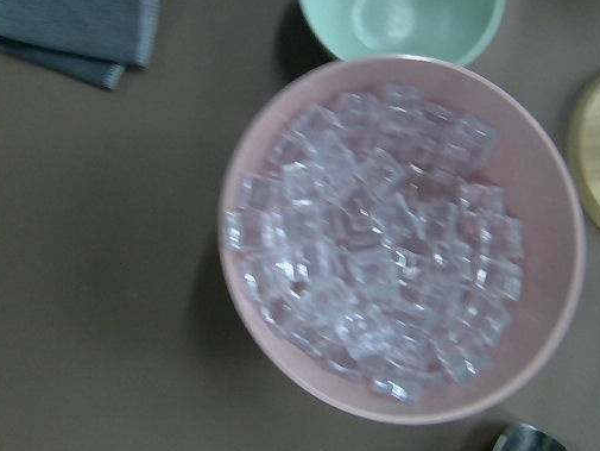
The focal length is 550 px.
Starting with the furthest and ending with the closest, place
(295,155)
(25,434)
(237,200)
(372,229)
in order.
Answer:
(25,434) > (372,229) > (295,155) > (237,200)

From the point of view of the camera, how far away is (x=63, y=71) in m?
0.395

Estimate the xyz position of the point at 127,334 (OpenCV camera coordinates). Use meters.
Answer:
(-0.121, 0.077, 0.387)

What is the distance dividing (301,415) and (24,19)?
34.3 cm

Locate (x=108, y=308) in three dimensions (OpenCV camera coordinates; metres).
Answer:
(-0.135, 0.058, 0.388)

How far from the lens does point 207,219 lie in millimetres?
394

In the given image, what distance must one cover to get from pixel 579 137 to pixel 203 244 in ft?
0.927

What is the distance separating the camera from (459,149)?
30.9 centimetres

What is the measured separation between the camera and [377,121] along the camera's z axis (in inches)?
12.09

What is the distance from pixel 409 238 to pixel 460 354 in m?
0.071

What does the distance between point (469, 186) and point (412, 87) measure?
0.216ft

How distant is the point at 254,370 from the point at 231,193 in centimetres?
16.4

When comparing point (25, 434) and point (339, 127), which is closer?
point (339, 127)

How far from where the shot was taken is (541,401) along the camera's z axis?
393 mm

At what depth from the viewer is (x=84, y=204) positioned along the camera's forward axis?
0.391 metres

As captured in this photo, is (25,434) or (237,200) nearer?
(237,200)

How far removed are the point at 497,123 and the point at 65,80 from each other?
0.299 meters

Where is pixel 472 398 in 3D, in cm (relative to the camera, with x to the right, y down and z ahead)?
(8.2, 8.2, 26.8)

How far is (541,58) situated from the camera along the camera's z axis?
408mm

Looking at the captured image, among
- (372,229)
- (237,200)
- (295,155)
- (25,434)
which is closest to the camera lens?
(237,200)

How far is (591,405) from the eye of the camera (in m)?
0.395

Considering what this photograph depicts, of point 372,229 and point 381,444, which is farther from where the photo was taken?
point 381,444

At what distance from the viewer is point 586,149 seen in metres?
0.398
